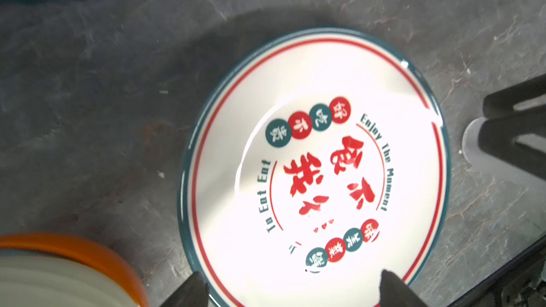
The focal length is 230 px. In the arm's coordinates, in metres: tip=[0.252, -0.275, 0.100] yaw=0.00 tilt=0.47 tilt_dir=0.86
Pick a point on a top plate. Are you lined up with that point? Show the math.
Top plate: at (316, 178)
Where the gripper would land: (257, 214)
Gap right in the image ≈ 0.045 m
Gap up in the image ≈ 0.020 m
Image right, in the arm's axes = (cos(yaw), sin(yaw)) = (cos(0.00), sin(0.00)) = (1.000, 0.000)
Image up, in the arm's axes = (-sin(yaw), cos(yaw)) = (0.000, 1.000)
Move = gap right * image right + gap up * image up = 0.045 * (1.000, 0.000) + 0.020 * (0.000, 1.000) = (0.045, 0.020) m
Target = tip + move = (0.252, -0.275) + (0.045, 0.020) = (0.297, -0.255) m
Length of the move = sqrt(0.045^2 + 0.020^2) = 0.049 m
Lined up (within 0.02 m)? 0.049 >= 0.02, so no
